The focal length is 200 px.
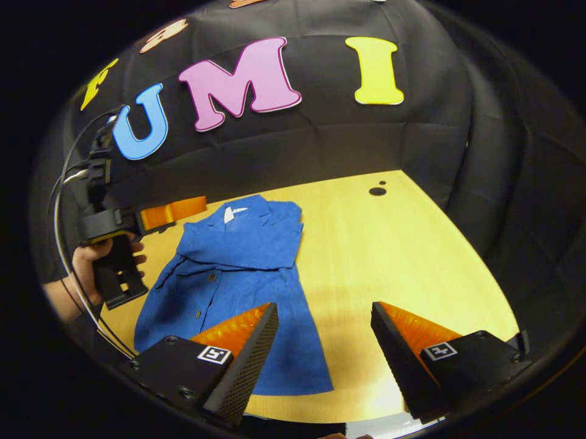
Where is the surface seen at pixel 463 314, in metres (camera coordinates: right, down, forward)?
(0.257, 0.168, 0.175)

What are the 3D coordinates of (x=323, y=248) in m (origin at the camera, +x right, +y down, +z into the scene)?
(0.063, 0.069, 0.400)

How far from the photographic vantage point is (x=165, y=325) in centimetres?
28.1

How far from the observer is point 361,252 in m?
0.359

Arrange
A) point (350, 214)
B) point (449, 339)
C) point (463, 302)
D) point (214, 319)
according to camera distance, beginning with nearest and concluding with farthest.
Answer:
1. point (449, 339)
2. point (463, 302)
3. point (214, 319)
4. point (350, 214)

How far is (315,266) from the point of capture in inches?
14.30

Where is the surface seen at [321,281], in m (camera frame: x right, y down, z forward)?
(0.050, 0.125, 0.327)

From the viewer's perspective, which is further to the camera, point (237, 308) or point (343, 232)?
point (343, 232)

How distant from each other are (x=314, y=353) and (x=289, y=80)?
2.259 feet

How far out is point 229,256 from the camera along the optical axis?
0.414m

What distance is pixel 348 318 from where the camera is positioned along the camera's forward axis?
250 mm

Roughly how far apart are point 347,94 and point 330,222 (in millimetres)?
430

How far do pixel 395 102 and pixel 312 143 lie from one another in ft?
1.026

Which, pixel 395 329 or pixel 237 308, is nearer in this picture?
pixel 395 329

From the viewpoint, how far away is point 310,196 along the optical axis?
60.8 cm

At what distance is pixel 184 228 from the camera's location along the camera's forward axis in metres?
0.590

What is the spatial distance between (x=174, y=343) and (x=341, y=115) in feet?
2.093

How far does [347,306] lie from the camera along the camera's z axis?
0.885 ft

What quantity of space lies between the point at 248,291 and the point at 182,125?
0.612 metres

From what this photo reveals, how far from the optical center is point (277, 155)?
0.614 meters

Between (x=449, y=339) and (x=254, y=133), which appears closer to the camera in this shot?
(x=449, y=339)

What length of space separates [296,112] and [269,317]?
57.7cm

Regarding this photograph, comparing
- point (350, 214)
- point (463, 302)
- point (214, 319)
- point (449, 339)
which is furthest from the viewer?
point (350, 214)
